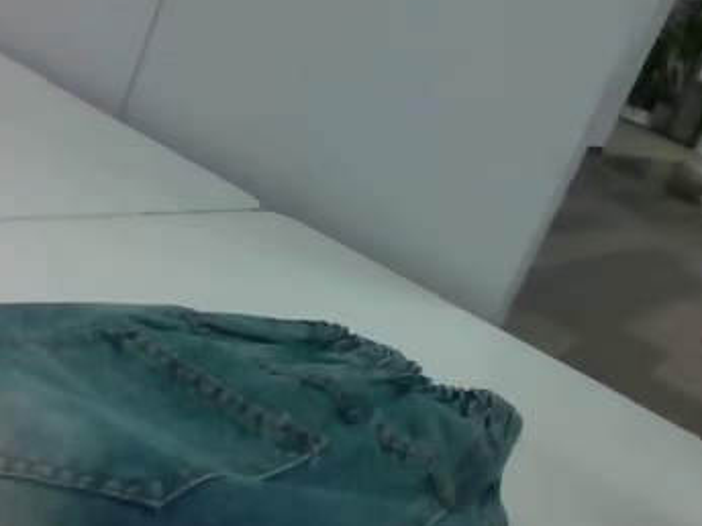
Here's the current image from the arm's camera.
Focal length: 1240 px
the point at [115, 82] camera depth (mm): 1123
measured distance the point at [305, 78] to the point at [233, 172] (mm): 105
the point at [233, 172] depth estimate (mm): 1078
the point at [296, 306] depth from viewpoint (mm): 784
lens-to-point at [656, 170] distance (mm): 6439
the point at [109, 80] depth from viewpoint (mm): 1125
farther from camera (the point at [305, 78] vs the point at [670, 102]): point at [670, 102]
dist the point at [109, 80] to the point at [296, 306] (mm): 434
